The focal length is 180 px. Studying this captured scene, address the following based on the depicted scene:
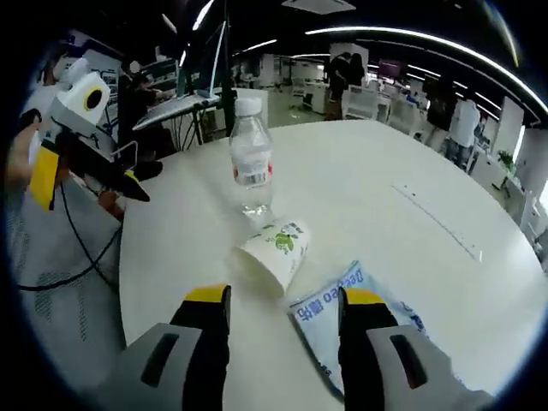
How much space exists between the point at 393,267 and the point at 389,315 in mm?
189

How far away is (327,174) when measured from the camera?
15.08 inches

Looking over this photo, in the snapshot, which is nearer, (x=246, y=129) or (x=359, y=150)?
(x=246, y=129)

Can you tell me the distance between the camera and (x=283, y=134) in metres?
0.569

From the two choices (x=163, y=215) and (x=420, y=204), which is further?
(x=420, y=204)

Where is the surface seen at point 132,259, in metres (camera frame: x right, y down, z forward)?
(-0.240, 0.082, 0.206)

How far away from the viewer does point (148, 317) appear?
14.8cm

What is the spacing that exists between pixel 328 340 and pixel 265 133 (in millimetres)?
249

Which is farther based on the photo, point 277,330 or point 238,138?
point 238,138

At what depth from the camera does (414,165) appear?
459mm

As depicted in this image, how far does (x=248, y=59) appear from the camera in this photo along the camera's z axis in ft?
12.937

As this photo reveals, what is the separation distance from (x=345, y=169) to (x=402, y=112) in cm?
238.0

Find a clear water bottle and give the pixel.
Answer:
[252, 166]

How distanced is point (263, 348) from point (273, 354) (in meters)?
0.013

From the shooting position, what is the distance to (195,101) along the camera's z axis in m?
0.409

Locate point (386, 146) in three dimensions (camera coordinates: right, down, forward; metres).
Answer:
(0.379, -0.224, 0.550)

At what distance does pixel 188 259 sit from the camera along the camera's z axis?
22.0 cm

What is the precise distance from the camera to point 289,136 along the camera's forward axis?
0.551 m
